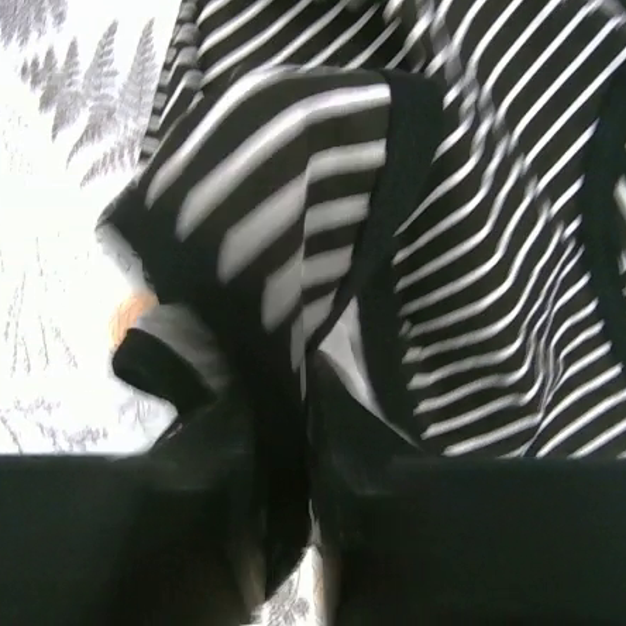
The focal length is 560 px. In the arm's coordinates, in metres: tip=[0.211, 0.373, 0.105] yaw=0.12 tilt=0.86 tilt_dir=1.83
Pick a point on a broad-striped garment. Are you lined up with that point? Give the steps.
Broad-striped garment: at (481, 147)
Going straight down, the gripper lands at: (325, 333)
Error right in the image ≈ 0.057 m
Error up in the image ≈ 0.067 m
Image right, in the arm's axes = (cos(yaw), sin(yaw)) = (cos(0.12), sin(0.12)) = (0.993, 0.120)
Image up, in the arm's axes = (-sin(yaw), cos(yaw)) = (-0.120, 0.993)
Move = error right × image right + error up × image up = 0.057 × (0.993, 0.120) + 0.067 × (-0.120, 0.993) = (0.049, 0.073) m
Goal = tip + move = (0.211, 0.373) + (0.049, 0.073) = (0.260, 0.446) m
Distance to move = √(0.049² + 0.073²) = 0.088 m
Lined up (within 0.02 m)? 0.088 ≥ 0.02, so no
